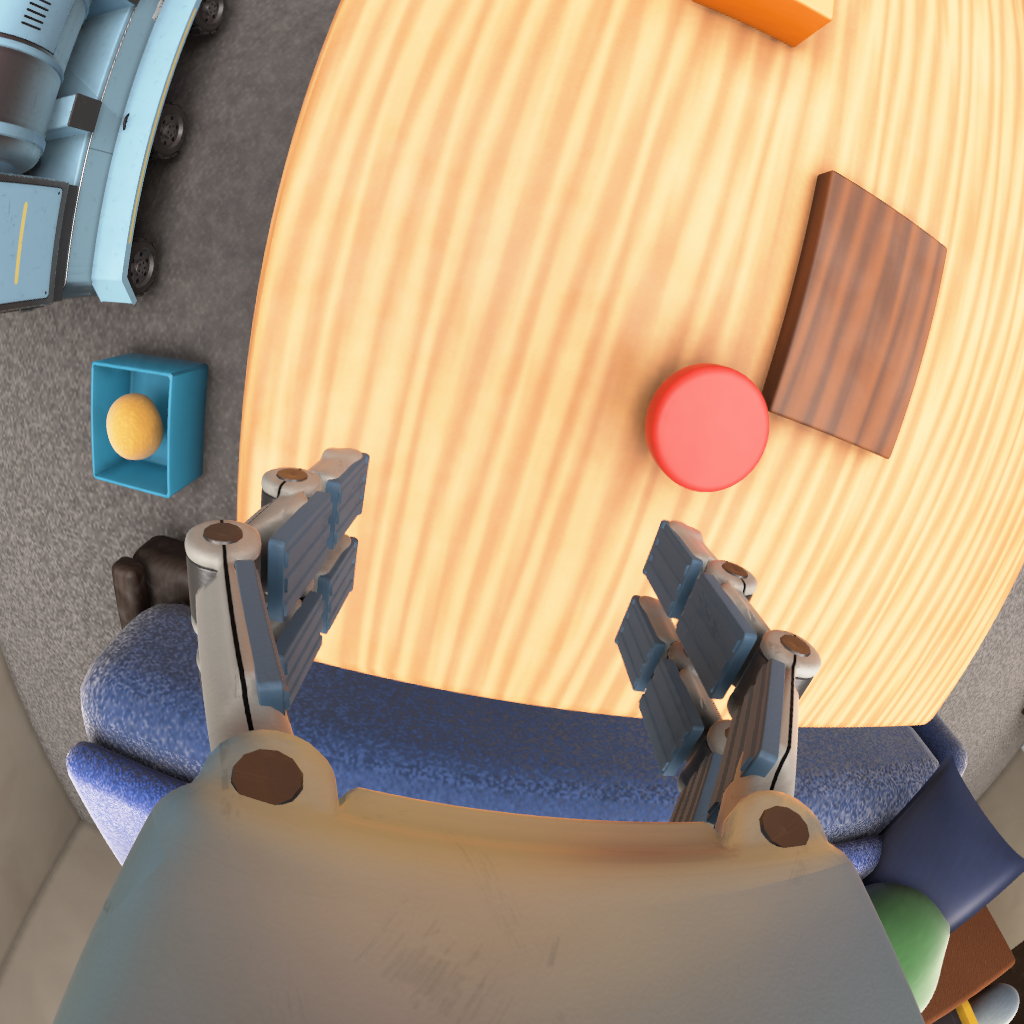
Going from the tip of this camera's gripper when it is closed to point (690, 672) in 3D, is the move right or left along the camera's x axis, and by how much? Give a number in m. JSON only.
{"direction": "right", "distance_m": 0.052}

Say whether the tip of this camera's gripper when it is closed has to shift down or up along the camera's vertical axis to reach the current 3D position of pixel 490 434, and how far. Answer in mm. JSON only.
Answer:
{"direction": "up", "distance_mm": 55}

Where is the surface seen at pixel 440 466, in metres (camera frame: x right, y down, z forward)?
(-0.034, -0.022, 0.243)

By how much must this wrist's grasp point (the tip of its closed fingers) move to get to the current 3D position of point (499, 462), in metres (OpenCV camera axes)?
(-0.003, -0.042, 0.095)

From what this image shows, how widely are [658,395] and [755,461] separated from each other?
0.053 meters

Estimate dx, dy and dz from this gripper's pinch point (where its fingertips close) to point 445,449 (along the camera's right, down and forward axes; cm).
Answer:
(-2.9, -4.8, 9.2)

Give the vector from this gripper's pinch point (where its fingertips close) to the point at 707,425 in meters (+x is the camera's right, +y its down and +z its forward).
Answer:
(0.084, -0.054, 0.053)

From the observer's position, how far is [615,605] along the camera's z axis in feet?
0.903

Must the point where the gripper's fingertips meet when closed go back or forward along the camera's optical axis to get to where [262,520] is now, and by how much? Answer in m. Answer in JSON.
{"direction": "back", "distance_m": 0.052}

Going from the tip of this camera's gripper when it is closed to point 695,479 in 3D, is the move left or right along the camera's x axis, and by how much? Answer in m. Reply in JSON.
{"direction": "right", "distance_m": 0.081}

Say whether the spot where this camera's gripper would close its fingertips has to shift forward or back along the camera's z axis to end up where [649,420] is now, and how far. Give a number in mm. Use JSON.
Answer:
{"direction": "forward", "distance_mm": 59}

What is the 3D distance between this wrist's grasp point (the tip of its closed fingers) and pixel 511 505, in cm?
10.6

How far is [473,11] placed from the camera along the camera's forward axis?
0.514 feet

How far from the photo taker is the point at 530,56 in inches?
6.61

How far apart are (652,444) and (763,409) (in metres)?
0.052

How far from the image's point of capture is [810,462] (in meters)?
0.246

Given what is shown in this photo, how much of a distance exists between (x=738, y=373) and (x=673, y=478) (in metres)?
0.053

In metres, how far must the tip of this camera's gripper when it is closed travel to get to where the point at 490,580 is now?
0.121

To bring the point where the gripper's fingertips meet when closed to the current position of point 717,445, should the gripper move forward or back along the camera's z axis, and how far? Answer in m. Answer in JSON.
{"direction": "forward", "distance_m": 0.057}

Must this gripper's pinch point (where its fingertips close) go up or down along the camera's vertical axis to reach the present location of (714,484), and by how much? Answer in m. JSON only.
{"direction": "up", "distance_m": 0.030}
